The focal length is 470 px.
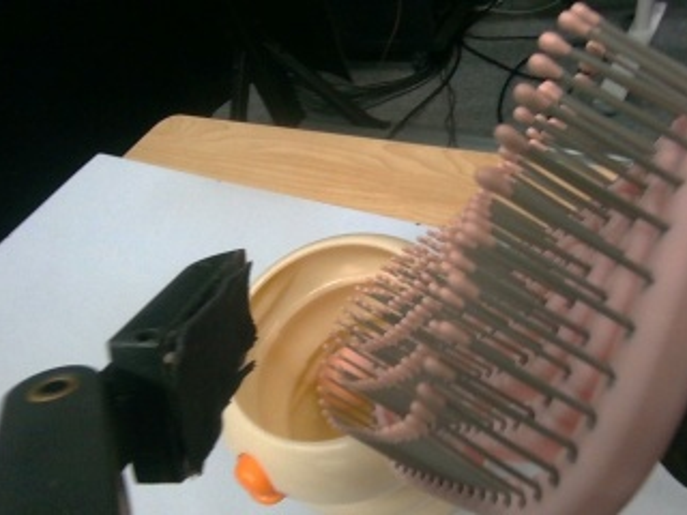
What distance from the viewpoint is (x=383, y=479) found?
142 millimetres

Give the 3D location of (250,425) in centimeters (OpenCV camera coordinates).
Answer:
(-3.0, 5.4, 15.1)

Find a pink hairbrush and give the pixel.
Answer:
(664, 267)

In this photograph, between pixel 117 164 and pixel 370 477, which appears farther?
pixel 117 164

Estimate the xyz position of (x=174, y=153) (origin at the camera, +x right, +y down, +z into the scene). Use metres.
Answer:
(-0.181, -0.112, 0.511)

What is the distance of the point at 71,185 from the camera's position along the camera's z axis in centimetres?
49.6

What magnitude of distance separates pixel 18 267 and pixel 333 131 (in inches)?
45.06

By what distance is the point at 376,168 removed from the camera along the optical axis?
1.287ft

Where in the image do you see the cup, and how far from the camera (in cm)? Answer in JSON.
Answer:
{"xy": [310, 455], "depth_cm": 14.0}

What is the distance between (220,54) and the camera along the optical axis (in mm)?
1377

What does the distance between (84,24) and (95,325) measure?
98.4 cm

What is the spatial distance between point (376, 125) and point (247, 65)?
420 millimetres

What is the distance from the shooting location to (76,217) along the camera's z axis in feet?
1.489

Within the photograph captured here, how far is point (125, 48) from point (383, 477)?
126.8 cm

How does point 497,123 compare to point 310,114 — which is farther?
point 310,114

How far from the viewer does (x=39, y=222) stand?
0.471 meters

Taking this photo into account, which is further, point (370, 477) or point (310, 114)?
point (310, 114)

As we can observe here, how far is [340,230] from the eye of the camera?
33.3 cm

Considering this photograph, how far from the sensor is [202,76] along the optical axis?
134.2cm
